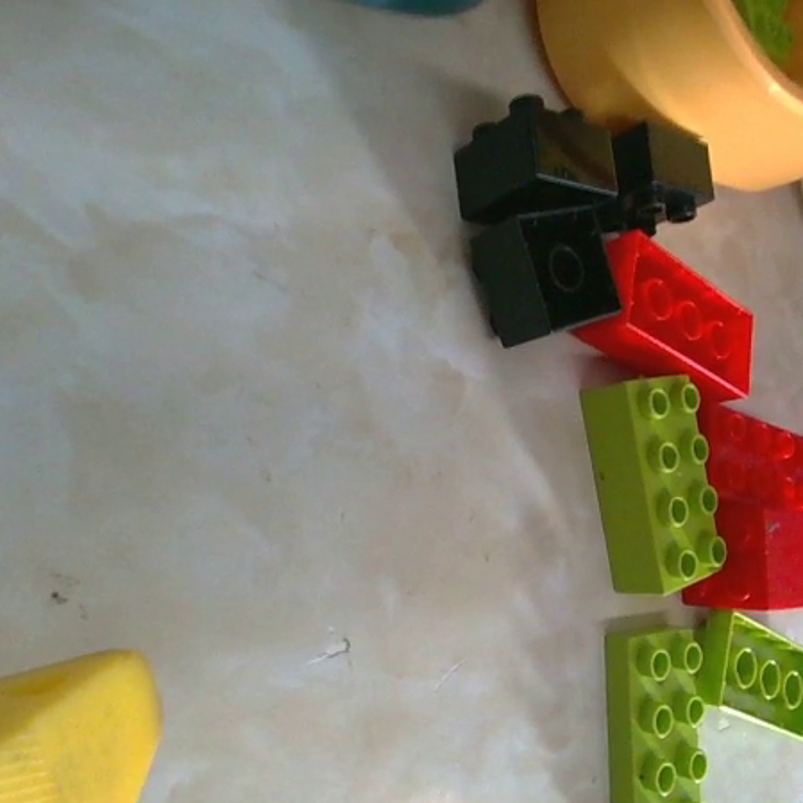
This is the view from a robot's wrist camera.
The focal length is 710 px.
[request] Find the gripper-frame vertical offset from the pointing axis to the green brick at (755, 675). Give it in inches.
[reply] Move 4.2 in down.
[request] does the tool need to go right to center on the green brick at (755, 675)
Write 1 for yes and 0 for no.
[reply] 1
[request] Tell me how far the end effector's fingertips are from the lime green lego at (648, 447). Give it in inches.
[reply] Looks like 4.9 in.
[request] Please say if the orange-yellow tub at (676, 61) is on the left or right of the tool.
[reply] For the orange-yellow tub at (676, 61), it's right.
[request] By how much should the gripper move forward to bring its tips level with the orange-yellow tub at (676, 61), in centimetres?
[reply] Close to 15.0 cm.
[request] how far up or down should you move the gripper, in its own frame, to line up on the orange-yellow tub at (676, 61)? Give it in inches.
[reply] It's 3.1 in up in the gripper's frame.
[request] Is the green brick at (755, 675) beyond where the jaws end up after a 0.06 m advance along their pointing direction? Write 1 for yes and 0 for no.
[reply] 1
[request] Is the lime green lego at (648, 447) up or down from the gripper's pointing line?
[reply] Move the gripper down.
